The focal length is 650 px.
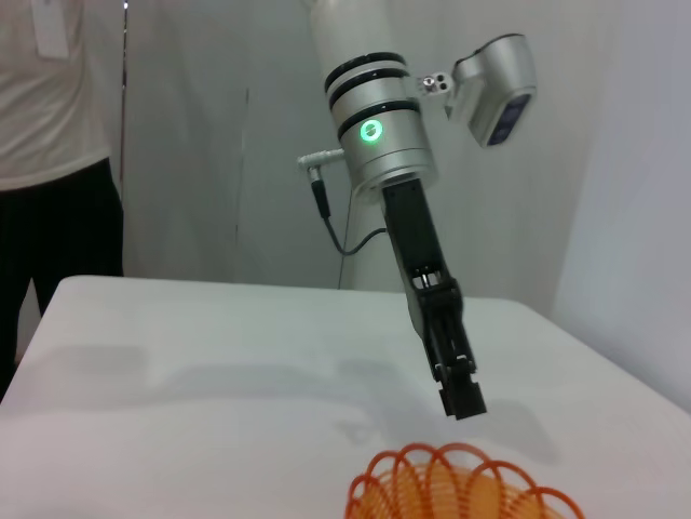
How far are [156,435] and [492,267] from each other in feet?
2.731

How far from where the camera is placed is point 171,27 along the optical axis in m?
1.764

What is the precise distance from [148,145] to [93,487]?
1563mm

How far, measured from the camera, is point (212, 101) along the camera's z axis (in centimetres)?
183.3

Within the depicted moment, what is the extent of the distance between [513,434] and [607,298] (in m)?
0.310

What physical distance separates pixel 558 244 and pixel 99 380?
722mm

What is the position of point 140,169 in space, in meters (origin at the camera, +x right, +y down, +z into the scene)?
(-0.594, -0.258, 1.845)

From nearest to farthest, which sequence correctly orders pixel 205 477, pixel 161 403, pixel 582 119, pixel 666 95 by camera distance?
pixel 205 477 < pixel 161 403 < pixel 666 95 < pixel 582 119

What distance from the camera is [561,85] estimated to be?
3.379 feet

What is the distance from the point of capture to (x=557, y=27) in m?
1.053

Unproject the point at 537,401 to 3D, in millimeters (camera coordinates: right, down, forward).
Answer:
(173, 132, 616)

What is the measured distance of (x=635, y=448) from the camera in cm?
56.0

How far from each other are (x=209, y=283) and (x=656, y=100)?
55.1cm

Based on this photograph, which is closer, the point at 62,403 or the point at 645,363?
the point at 62,403

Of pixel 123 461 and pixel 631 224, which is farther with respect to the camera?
pixel 631 224

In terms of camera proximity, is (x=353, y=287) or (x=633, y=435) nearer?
(x=633, y=435)

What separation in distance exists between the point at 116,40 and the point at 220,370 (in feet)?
4.763

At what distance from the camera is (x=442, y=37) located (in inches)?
56.44

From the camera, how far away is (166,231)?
190.9 centimetres

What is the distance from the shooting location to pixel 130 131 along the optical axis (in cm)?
181.3

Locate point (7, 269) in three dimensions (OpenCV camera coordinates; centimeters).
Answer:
(-62.7, 1.5, 119.7)

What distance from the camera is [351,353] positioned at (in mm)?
656

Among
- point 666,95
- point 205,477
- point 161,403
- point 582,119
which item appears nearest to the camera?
point 205,477
